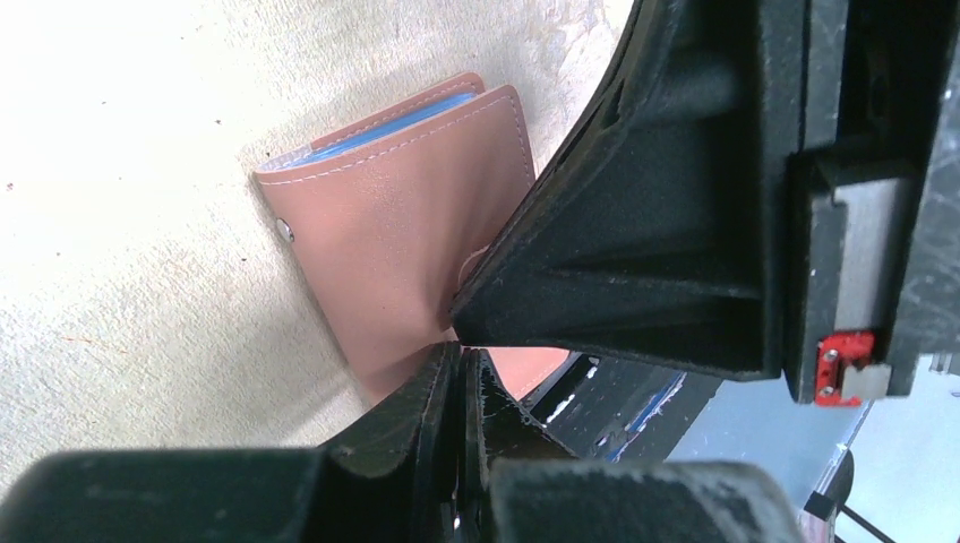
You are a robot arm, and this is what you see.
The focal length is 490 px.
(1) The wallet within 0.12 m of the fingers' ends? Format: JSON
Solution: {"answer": true}
